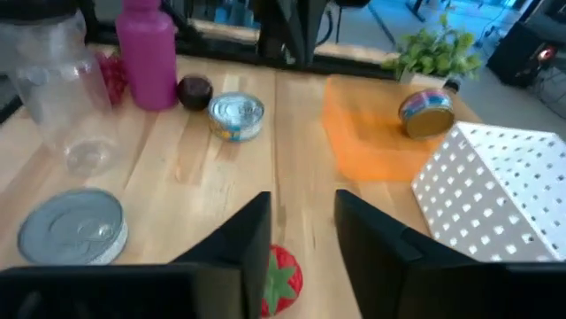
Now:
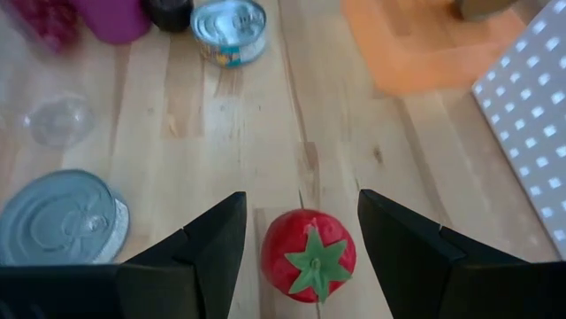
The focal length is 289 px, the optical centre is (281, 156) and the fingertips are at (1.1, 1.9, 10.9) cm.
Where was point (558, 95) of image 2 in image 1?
[458, 192]
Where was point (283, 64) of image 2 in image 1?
[271, 146]
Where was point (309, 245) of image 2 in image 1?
[269, 265]
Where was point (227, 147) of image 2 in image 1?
[217, 197]
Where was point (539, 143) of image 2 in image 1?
[450, 227]
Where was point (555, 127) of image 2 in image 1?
[459, 214]
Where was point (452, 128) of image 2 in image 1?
[393, 211]
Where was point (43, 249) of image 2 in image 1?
[59, 243]
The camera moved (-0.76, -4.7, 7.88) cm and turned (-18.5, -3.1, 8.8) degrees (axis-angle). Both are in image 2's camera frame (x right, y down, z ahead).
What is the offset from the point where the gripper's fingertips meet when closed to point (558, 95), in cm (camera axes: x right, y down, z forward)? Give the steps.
Match in image 1: (458, 192)
Lens distortion: small
With the camera's turn undone = (458, 192) rotated by (18.5, 3.1, -8.8) degrees = (482, 67)
Parallax in x = 482 − 558 = -76 px
Pixels from centre = 482 − 281 = 201 px
Depth = (focal length × move right − pixels from centre × move ahead) ÷ parallax = (289 × (-0.76) − 201 × 7.88) ÷ (-76) = (-219.64 − 1583.88) ÷ (-76) = -1803.52 ÷ (-76) = 23.7 cm
Right of the camera ≈ 23.0 cm
Down from the camera ≈ -5.1 cm
From the fingertips = (right, down, depth) − fingertips = (23.0, -5.1, 23.7) − (1.1, 1.9, 10.9) = (21.9, -7.0, 12.8) cm
Would closing now pinch that exact spot? no
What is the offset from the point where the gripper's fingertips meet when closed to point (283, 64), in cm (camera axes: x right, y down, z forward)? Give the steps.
Match in image 1: (271, 146)
Lens distortion: small
With the camera's turn undone = (271, 146) rotated by (18.5, 3.1, -8.8) degrees = (278, 49)
Parallax in y = 49 − 64 = -15 px
Pixels from centre = 49 − 156 = -107 px
Depth = (focal length × move down − pixels from centre × move ahead) ÷ parallax = (289 × (-4.7) − (-107) × 7.88) ÷ (-15) = (-1358.3 − (-843.16)) ÷ (-15) = -515.14 ÷ (-15) = 34.3 cm
Right of the camera = (x − centre x) × depth ÷ focal length = (283 − 281) × 34.3 ÷ 289 = 0.2 cm
Down from the camera = (y − centre y) × depth ÷ focal length = (64 − 156) × 34.3 ÷ 289 = -10.9 cm
From the fingertips = (right, down, depth) − fingertips = (0.2, -10.9, 34.3) − (1.1, 1.9, 10.9) = (-0.9, -12.8, 23.4) cm
Would closing now pinch that exact spot? no
